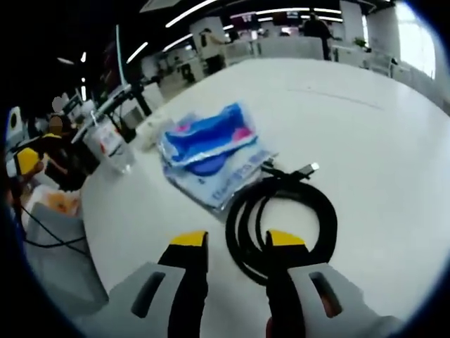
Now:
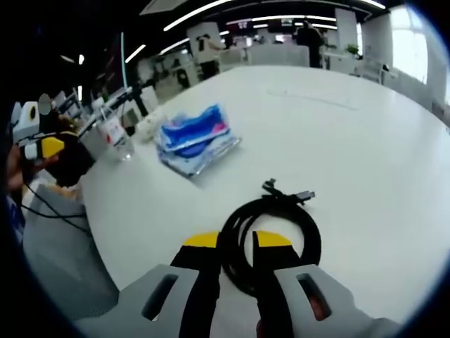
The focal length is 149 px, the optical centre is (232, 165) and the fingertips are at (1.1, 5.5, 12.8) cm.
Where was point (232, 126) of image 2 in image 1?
[258, 132]
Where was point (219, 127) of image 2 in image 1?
[242, 133]
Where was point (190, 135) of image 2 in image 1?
[203, 144]
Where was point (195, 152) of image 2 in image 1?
[213, 169]
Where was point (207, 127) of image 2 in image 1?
[226, 133]
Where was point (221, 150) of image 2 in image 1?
[252, 171]
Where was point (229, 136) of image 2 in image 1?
[259, 149]
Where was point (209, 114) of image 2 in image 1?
[228, 115]
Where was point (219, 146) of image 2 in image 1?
[247, 163]
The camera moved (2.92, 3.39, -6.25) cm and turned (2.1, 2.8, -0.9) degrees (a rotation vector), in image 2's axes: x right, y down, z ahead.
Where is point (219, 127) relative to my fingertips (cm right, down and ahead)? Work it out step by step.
In image 1: (242, 133)
Lens distortion: small
Without the rotation = (242, 133) rotated by (-2.1, -2.8, 0.9) degrees = (235, 139)
Disparity in x = 235 - 219 = 16 px
Pixels from centre = 235 - 232 = 3 px
Depth = (focal length · move right - pixels from centre · move ahead) / disparity = (149 · 2.92 - 3 · (-6.25)) / 16 = (435.08 - (-18.75)) / 16 = 453.83 / 16 = 28.4 cm
Right of the camera ≈ -2.5 cm
Down from the camera ≈ -7.4 cm
From the fingertips = (right, down, depth) - fingertips = (-2.5, -7.4, 28.4) - (1.1, 5.5, 12.8) = (-3.6, -12.9, 15.6) cm
Is that point where the fingertips would close? no
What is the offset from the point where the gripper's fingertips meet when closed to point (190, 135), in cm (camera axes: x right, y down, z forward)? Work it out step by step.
In image 1: (203, 144)
Lens distortion: small
Without the rotation = (203, 144) rotated by (-2.1, -2.8, 0.9) degrees = (196, 149)
Disparity in y = 149 - 135 = 14 px
Pixels from centre = 149 - 165 = -16 px
Depth = (focal length · move down - pixels from centre · move ahead) / disparity = (149 · 3.39 - (-16) · (-6.25)) / 14 = (505.11 - 100) / 14 = 405.11 / 14 = 28.9 cm
Right of the camera ≈ -8.5 cm
Down from the camera ≈ -6.0 cm
From the fingertips = (right, down, depth) - fingertips = (-8.5, -6.0, 28.9) - (1.1, 5.5, 12.8) = (-9.6, -11.5, 16.1) cm
Is that point where the fingertips would close? no
